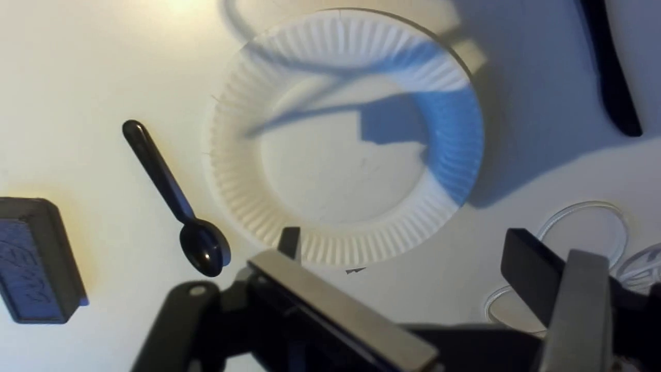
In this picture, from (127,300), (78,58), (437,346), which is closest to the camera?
(437,346)

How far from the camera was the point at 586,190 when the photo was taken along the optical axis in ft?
1.137

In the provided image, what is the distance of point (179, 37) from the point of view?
0.271m

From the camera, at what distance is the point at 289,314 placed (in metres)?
0.094

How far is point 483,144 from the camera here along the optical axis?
0.304m

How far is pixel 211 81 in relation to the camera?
28.7 cm

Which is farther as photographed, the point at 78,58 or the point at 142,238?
the point at 142,238

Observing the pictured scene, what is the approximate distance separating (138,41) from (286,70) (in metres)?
0.107

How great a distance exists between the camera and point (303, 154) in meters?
0.316

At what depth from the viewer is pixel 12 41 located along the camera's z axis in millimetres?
267

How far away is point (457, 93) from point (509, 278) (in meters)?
0.170

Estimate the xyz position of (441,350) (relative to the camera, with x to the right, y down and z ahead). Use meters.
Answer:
(0.024, 0.036, 0.083)

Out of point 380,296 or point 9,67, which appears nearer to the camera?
point 9,67

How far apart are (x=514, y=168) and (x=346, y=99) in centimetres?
16.1

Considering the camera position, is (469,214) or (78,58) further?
(469,214)

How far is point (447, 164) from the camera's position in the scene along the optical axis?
0.319m

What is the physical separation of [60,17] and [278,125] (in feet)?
0.539

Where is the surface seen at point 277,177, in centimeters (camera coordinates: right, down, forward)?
(-4.8, -0.9, 32.7)

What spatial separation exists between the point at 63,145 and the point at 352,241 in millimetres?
256

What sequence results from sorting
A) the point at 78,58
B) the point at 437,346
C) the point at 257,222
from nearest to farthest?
the point at 437,346
the point at 78,58
the point at 257,222

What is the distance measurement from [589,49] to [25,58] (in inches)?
16.24

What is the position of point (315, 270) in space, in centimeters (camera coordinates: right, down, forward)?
(-1.7, 8.2, 37.6)

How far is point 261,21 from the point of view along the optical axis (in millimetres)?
266
